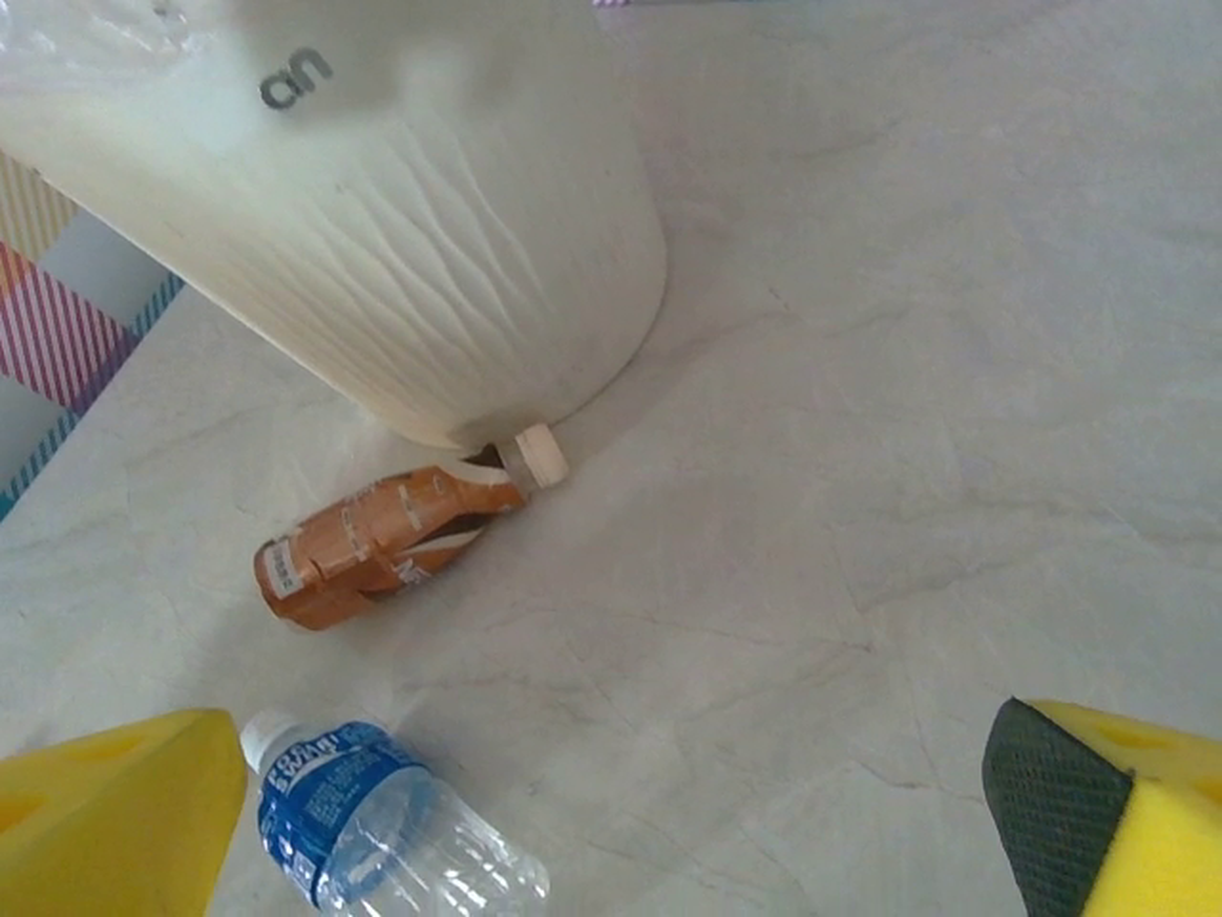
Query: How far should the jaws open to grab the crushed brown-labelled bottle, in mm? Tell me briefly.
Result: The width of the crushed brown-labelled bottle is 54 millimetres.
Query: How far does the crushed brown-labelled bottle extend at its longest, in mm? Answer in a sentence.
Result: The longest measurement of the crushed brown-labelled bottle is around 162 millimetres.
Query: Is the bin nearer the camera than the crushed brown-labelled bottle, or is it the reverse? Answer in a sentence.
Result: Between the crushed brown-labelled bottle and the bin, the nearer to the camera turns out to be the bin.
